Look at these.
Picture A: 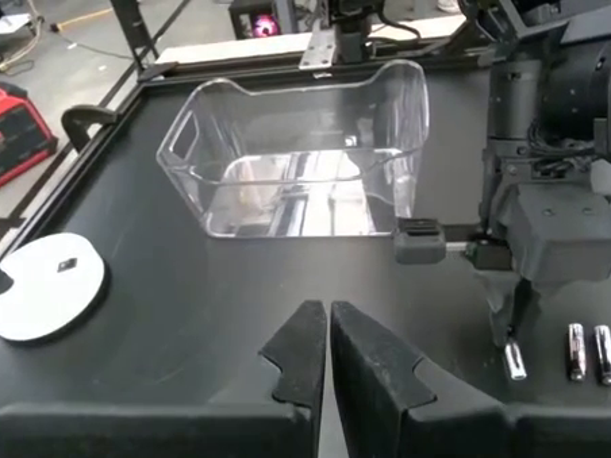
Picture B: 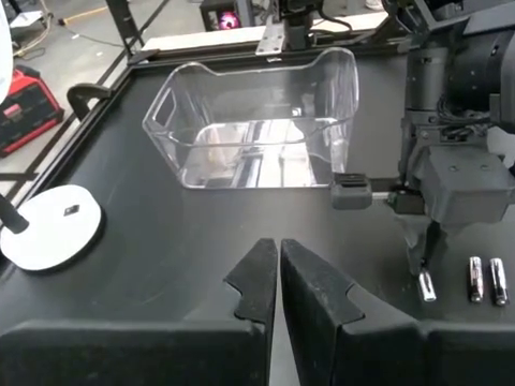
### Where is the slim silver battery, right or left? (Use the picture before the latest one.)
right

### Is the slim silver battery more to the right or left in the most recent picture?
right

